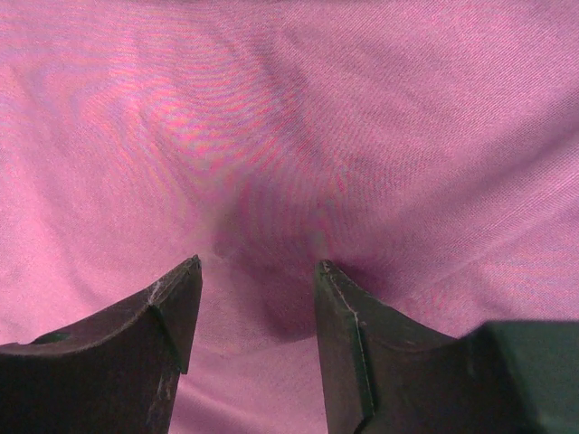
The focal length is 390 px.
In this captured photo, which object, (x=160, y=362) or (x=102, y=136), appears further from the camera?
(x=102, y=136)

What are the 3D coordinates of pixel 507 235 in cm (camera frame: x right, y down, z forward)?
(7.3, 0.6, 13.4)

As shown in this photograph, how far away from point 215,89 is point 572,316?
15.0 cm

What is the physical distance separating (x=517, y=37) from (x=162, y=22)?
116 mm

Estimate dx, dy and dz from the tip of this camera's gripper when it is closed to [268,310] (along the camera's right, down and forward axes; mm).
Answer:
(4, 21, 20)

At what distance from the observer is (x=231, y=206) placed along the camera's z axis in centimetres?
15.7

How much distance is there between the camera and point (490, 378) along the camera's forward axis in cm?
3.6

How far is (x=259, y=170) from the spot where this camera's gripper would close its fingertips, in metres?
0.04

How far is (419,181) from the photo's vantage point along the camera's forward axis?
5.33 inches

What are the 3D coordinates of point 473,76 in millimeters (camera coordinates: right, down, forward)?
(56, -43, 121)

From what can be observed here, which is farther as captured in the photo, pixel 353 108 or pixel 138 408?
pixel 353 108

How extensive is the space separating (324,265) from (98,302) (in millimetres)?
126

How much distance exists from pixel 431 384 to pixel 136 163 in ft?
0.48

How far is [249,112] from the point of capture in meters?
0.14

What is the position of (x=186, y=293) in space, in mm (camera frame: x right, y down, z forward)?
(-32, 24, 122)

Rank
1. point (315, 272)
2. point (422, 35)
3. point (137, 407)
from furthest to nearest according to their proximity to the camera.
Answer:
1. point (315, 272)
2. point (422, 35)
3. point (137, 407)

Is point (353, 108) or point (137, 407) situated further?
point (353, 108)

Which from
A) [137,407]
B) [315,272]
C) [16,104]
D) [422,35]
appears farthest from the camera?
[16,104]

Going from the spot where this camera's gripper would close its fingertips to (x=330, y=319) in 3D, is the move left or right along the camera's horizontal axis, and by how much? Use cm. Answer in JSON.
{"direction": "right", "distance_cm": 2.4}

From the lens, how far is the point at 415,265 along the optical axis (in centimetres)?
14.6

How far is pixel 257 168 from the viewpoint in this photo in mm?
149

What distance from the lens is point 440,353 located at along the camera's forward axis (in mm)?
43

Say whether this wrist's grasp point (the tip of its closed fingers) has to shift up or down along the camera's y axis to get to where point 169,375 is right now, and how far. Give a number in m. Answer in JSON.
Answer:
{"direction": "down", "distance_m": 0.023}

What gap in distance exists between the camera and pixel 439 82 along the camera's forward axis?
0.12m

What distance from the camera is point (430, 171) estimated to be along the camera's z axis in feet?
0.44

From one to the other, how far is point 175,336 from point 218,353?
84 millimetres

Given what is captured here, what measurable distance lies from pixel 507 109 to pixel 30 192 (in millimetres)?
201
